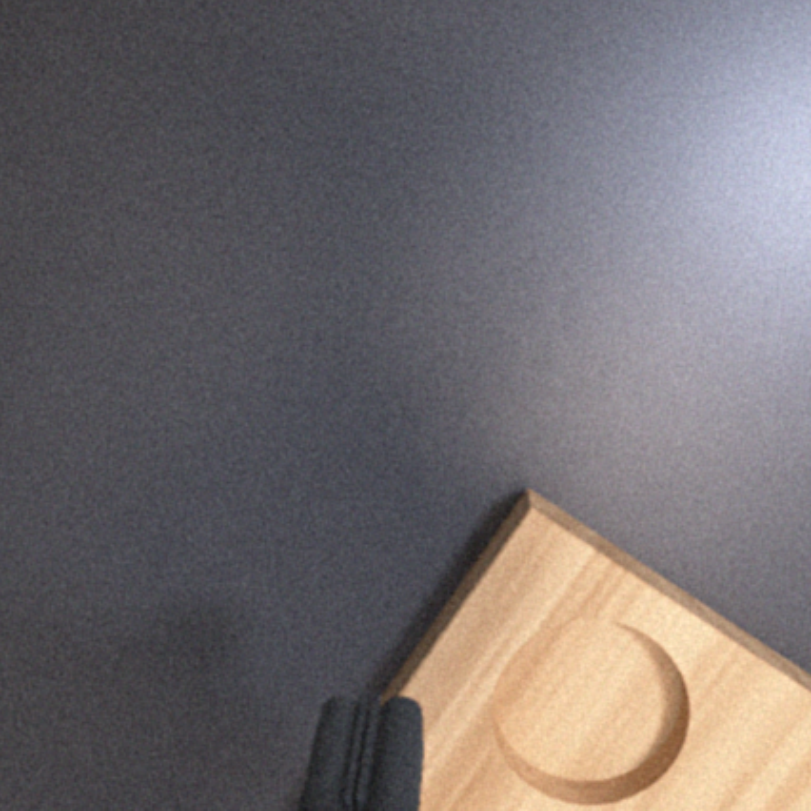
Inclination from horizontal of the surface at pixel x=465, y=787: 0 degrees
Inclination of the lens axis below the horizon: 78 degrees
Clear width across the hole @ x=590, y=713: 4.2 cm
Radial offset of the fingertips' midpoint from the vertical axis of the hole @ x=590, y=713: 4.9 cm
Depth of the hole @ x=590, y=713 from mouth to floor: 0.9 cm
